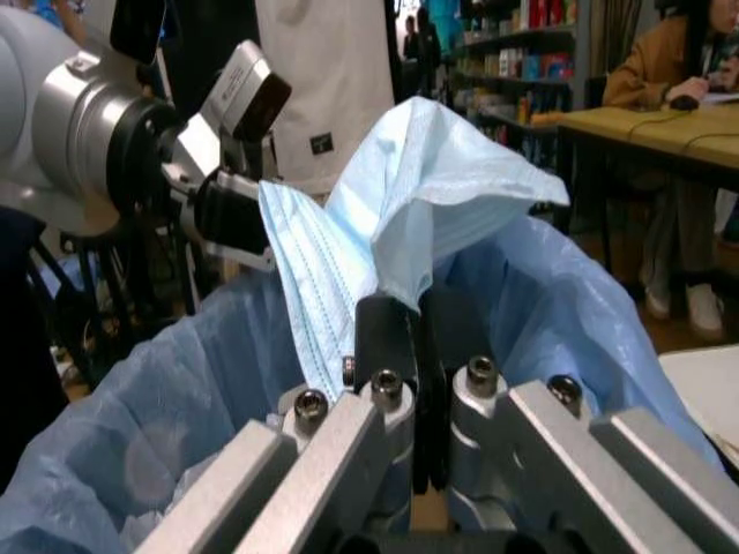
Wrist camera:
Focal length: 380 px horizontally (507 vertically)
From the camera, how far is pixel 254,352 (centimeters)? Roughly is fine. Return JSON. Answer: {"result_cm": 25}
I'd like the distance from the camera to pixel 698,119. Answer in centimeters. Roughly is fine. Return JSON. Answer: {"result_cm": 119}
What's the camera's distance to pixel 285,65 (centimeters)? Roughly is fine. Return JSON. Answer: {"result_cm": 82}
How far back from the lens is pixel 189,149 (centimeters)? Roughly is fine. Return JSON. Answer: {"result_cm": 26}
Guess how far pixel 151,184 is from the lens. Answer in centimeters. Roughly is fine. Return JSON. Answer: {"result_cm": 28}
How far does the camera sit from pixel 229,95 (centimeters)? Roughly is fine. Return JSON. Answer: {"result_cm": 27}
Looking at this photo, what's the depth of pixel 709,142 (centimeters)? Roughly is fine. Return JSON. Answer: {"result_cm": 96}
